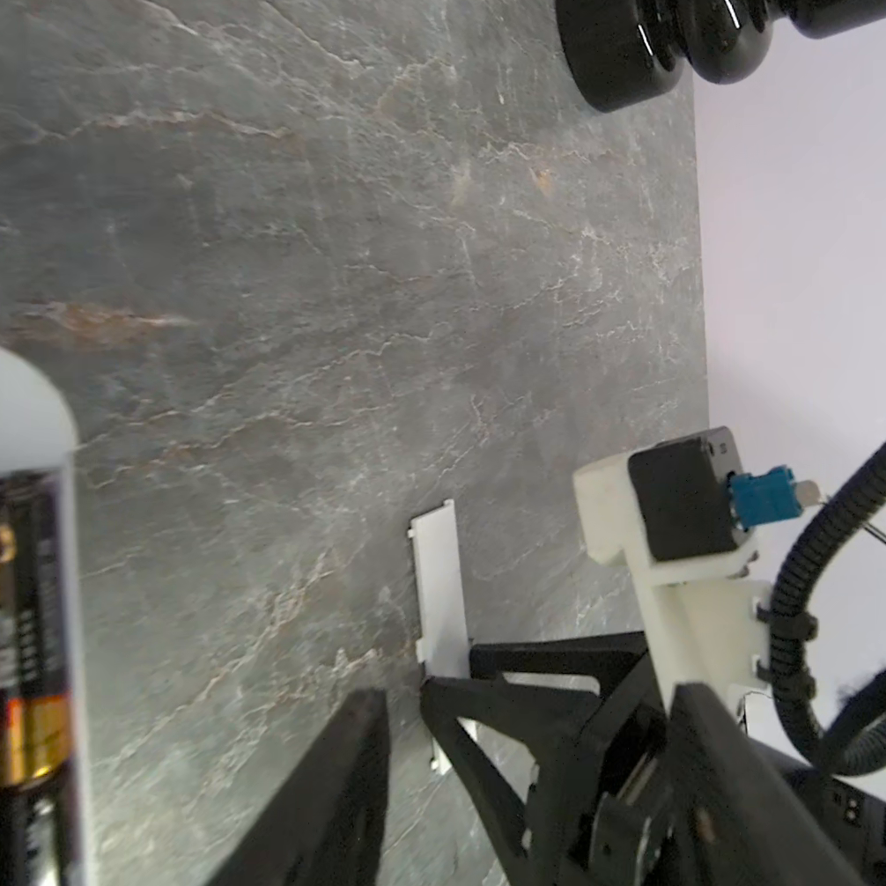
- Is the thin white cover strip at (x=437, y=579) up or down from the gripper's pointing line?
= down
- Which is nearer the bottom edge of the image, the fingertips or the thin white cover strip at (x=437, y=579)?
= the fingertips
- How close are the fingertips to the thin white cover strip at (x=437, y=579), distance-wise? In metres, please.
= 0.149
